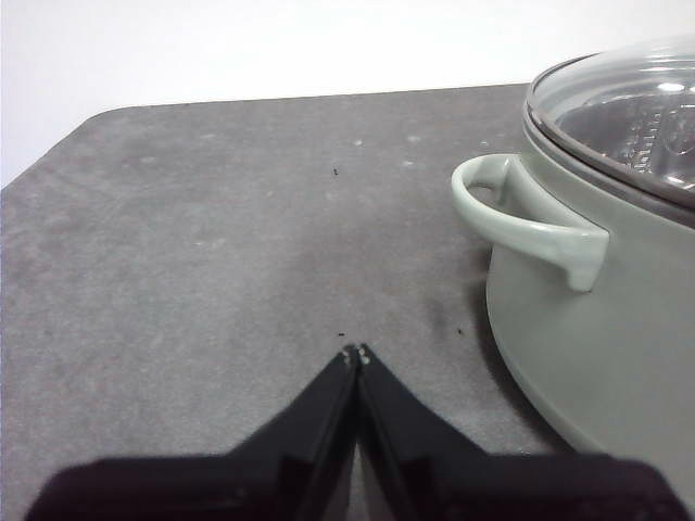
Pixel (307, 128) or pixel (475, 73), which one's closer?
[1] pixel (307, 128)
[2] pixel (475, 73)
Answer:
1
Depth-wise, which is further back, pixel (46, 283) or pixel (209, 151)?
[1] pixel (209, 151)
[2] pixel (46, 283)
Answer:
1
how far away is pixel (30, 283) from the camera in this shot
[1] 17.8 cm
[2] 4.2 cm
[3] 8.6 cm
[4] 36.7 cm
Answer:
4
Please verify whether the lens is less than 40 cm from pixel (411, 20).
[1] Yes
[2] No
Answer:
2
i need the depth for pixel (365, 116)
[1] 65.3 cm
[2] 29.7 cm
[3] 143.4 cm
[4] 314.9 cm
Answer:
1
